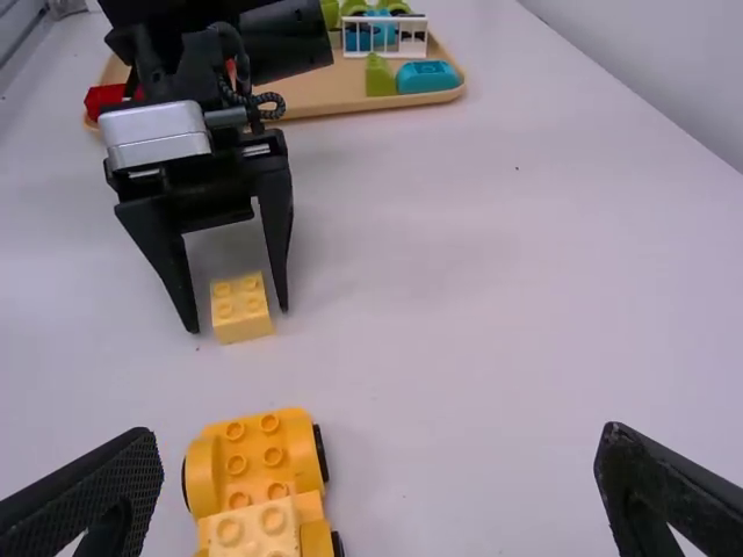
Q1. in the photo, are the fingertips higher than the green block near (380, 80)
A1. No.

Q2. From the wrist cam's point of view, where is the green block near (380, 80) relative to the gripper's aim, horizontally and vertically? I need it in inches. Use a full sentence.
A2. Pointing the fingers straight at the green block near (380, 80) calls for a shift of 0.2 inches to the right and 2.3 inches up.

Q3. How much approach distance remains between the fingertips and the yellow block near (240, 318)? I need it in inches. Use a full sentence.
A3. In the pointing direction, the distance still to close between the jaws and the yellow block near (240, 318) is 6.1 inches.

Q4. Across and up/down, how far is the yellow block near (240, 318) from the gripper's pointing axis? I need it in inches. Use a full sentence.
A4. Aligning the claw with the yellow block near (240, 318) in the gripper's own frame takes 3.0 inches to the left and 2.3 inches down.

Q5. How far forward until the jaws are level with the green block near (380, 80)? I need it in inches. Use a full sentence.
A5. Ignoring sideways offset, the green block near (380, 80) is ahead of the fingertips along the tool axis by 17.0 inches.

